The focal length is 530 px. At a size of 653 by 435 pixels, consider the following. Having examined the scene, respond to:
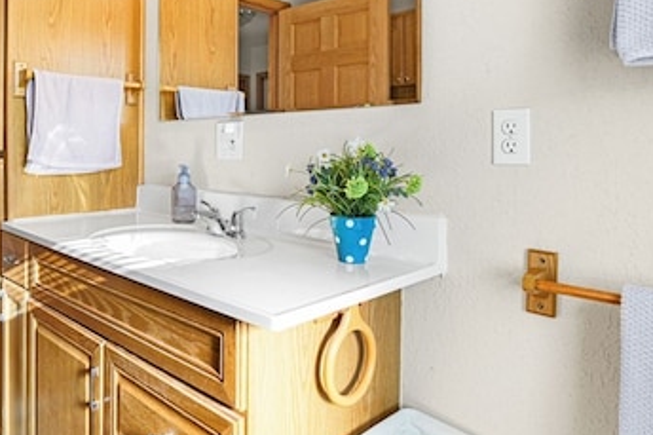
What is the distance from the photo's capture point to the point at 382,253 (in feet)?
4.40

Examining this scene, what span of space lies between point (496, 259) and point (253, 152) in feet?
2.46

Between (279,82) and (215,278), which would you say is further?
(279,82)

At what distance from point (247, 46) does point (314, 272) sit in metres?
0.80

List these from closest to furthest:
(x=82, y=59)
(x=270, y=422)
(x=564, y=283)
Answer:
(x=270, y=422), (x=564, y=283), (x=82, y=59)

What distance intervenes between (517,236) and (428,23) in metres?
0.51

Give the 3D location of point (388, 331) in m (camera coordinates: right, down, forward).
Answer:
(0.13, 0.26, 1.32)

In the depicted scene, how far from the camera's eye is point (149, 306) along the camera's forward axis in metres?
1.06

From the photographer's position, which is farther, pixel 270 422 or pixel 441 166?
pixel 441 166

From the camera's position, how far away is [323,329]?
3.50 feet

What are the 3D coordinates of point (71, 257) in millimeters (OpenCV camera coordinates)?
(-635, 101, 1248)

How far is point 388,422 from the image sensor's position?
1273mm

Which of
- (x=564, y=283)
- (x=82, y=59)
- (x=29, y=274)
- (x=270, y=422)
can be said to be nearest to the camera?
(x=270, y=422)

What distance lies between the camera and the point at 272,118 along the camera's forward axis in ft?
5.13

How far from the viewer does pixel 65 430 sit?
1.33 metres

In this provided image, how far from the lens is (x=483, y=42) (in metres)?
1.20

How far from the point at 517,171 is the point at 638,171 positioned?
0.20 meters

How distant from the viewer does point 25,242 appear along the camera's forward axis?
1471mm

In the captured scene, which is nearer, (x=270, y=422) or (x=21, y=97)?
(x=270, y=422)

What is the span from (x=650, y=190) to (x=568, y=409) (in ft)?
1.46

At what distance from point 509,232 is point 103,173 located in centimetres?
139

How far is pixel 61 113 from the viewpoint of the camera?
5.54 ft

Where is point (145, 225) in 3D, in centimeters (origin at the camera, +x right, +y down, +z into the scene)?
(-57, 2, 162)
